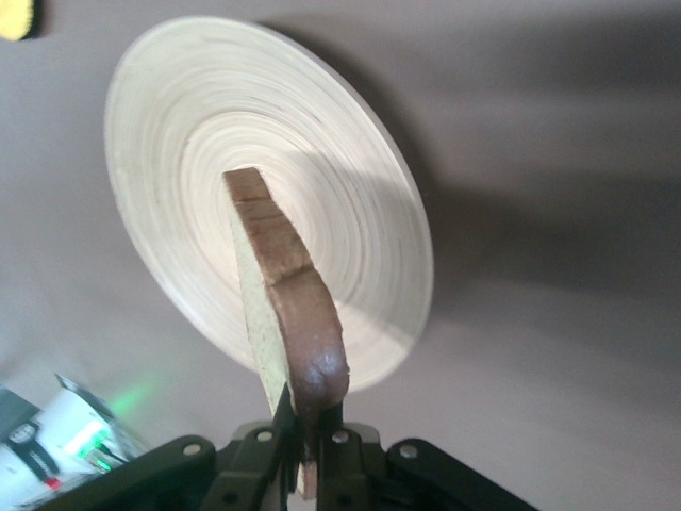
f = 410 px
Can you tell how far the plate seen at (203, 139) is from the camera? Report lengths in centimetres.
33 centimetres, roughly.

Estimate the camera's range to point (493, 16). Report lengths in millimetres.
Looks like 208 millimetres.

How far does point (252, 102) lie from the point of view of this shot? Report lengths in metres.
Maybe 0.28 metres.

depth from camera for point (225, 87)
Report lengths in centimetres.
It's roughly 28 centimetres from the lens.

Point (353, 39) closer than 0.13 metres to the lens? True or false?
False

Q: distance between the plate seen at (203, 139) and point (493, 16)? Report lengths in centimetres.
22 centimetres

